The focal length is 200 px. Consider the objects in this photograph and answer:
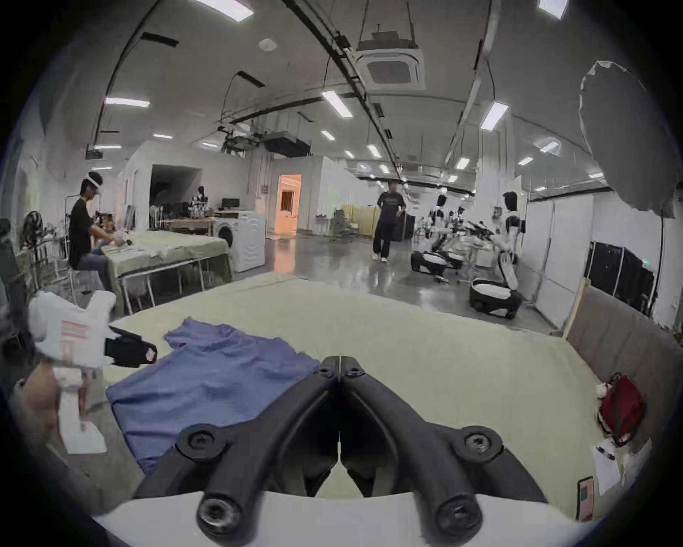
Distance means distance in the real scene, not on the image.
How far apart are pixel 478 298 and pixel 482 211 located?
3.884 metres

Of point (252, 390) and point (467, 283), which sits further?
point (467, 283)

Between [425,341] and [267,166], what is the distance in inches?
334.13

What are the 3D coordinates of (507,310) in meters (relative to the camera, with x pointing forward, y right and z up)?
(1.875, 1.992, -0.442)

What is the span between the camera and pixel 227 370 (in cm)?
44.5

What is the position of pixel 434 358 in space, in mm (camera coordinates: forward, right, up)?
(604, 316, -286)

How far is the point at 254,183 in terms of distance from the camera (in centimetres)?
695.3

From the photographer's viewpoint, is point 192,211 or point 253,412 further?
point 192,211

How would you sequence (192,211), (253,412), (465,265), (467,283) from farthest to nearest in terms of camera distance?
(465,265), (467,283), (192,211), (253,412)

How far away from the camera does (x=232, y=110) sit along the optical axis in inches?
174.49

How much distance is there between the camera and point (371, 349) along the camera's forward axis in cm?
64.0

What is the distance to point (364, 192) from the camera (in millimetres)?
7854

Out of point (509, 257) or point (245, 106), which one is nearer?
point (509, 257)

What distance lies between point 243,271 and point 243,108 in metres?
5.789

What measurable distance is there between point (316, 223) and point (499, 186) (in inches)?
239.99

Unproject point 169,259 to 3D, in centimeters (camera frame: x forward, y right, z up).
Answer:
(125.4, -140.5, 11.8)

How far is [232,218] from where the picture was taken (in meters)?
2.367

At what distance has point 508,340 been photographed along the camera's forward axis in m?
0.702

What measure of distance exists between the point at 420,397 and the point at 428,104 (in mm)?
7437

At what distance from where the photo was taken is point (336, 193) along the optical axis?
25.010ft

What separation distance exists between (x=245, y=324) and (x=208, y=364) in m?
0.245

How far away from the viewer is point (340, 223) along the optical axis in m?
6.238

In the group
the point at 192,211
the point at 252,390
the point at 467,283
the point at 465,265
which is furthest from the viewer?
the point at 465,265
